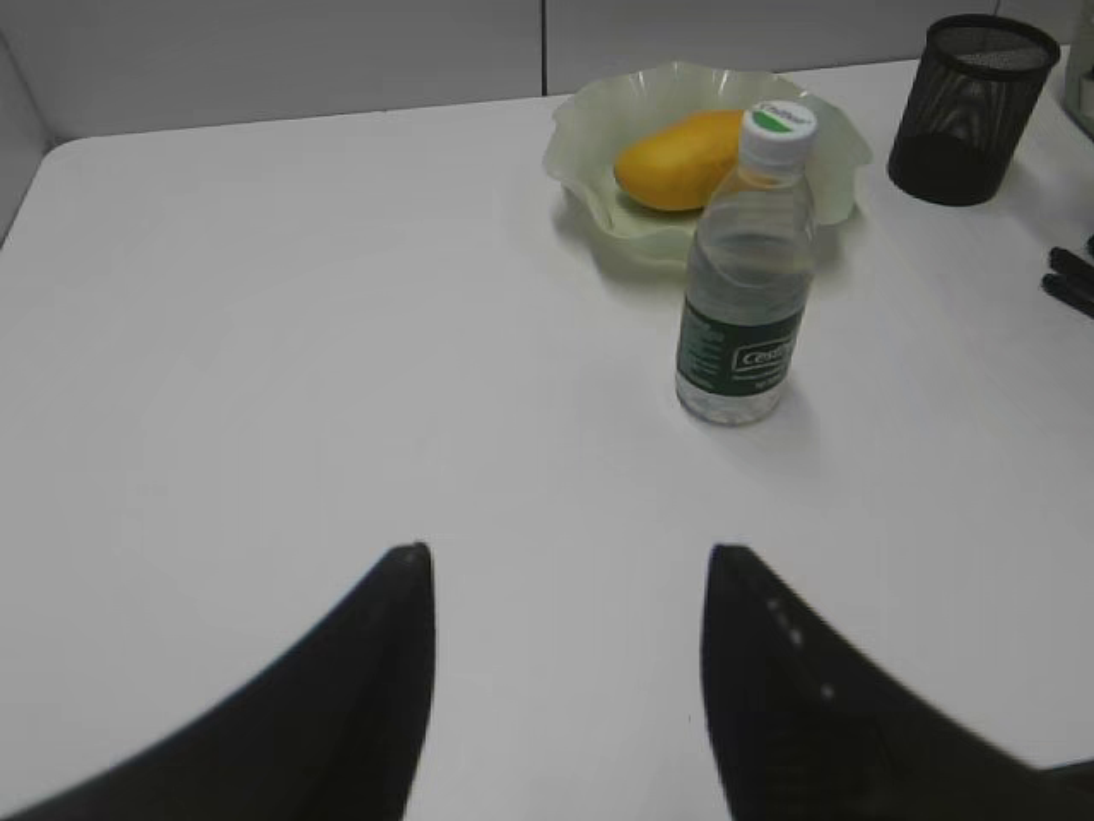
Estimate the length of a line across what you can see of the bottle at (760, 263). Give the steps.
Physical size ≈ 5.4 cm
Opposite edges: (690, 255), (811, 269)
Size in the image = sqrt((811 - 690)^2 + (269 - 255)^2) = 122 px
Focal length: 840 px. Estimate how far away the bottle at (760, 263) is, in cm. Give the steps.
Distance = focal length * physical size / size in the image = 840 * 5.4 / 122 = 37.2 cm
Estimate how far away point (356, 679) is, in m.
0.083
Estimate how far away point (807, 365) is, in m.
0.477
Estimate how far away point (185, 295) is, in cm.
53.0
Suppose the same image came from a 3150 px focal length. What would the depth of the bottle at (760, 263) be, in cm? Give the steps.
Distance = focal length * physical size / size in the image = 3150 * 5.4 / 122 = 139.4 cm
